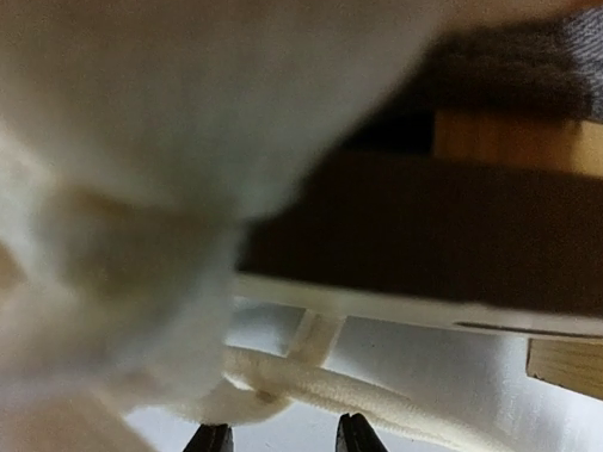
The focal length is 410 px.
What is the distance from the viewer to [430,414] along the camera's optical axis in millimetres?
107

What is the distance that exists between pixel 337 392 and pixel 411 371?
0.074ft

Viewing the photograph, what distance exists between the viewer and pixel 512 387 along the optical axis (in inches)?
4.09

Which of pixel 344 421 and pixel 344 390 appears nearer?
pixel 344 421

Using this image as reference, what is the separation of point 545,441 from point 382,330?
0.063 meters

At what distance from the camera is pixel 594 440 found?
0.092m

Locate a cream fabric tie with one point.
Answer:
(392, 408)

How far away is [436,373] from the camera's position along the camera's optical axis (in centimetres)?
11.1

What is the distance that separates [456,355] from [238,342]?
68 mm

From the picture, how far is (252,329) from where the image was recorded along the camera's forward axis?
127mm

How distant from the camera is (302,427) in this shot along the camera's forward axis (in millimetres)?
115

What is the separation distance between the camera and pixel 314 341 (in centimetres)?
12.0

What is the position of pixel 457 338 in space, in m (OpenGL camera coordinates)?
(0.046, -0.033, -0.112)

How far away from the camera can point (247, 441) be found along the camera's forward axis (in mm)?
118

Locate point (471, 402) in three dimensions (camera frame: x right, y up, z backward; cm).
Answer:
(5.0, -5.2, -10.6)
